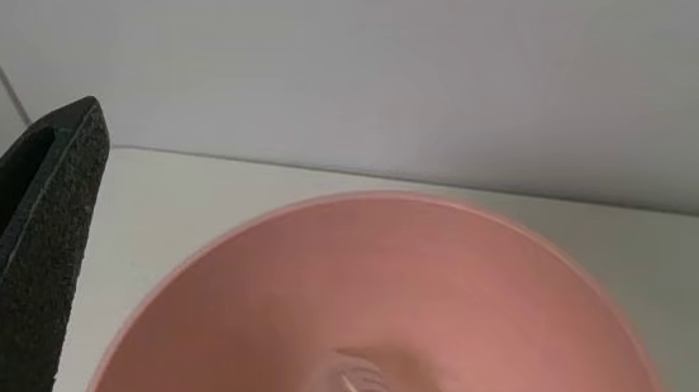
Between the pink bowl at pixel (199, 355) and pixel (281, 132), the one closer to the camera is the pink bowl at pixel (199, 355).
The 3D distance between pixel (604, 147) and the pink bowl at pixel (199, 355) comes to 7 in.
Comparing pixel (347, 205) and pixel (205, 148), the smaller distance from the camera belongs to pixel (347, 205).
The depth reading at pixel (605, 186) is 13 in.
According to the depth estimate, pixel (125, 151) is 15 in from the camera.
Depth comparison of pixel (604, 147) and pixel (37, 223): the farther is pixel (604, 147).
